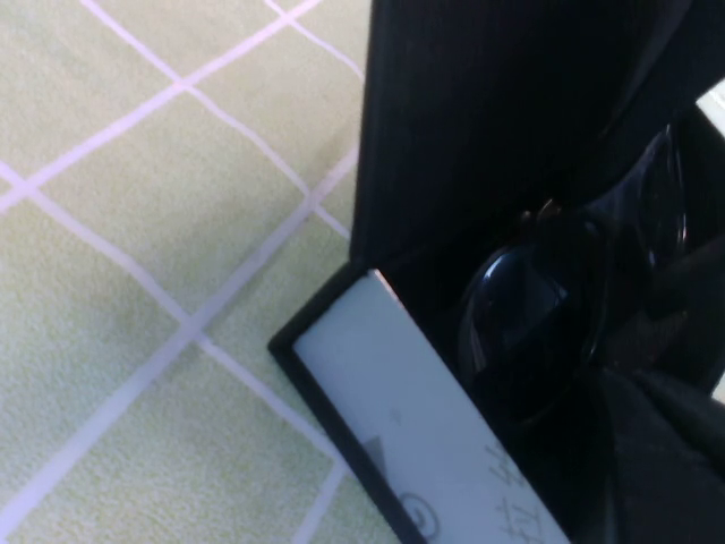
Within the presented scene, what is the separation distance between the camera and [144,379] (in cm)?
12.1

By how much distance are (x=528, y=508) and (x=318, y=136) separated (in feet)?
0.335

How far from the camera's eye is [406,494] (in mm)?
126

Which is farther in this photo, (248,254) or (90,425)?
(248,254)

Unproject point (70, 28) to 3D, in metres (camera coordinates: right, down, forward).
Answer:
(-0.063, -0.055, 0.150)

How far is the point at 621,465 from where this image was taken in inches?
3.10

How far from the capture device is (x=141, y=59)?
0.511 feet

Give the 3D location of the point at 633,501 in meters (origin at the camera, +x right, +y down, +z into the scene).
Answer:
(0.028, 0.022, 0.070)

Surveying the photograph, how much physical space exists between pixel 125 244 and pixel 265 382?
3.8 cm

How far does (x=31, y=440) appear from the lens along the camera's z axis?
0.108 metres

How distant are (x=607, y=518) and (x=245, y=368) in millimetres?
80

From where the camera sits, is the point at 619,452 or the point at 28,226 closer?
the point at 619,452

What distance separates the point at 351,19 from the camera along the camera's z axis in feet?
0.670

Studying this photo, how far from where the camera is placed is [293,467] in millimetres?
128

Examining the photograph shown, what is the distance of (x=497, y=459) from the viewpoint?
0.111m

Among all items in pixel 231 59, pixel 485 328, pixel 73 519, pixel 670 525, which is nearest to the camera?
pixel 670 525

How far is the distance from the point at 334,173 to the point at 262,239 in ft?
0.105

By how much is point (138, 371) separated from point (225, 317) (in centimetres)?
2.0

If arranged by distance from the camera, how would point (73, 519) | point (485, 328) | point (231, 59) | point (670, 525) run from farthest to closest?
point (231, 59), point (485, 328), point (73, 519), point (670, 525)

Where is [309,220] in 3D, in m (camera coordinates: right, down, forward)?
(-0.011, -0.014, 0.158)

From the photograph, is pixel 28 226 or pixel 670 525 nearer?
pixel 670 525

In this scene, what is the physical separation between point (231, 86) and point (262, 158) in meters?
0.021

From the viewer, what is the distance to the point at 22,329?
114 millimetres
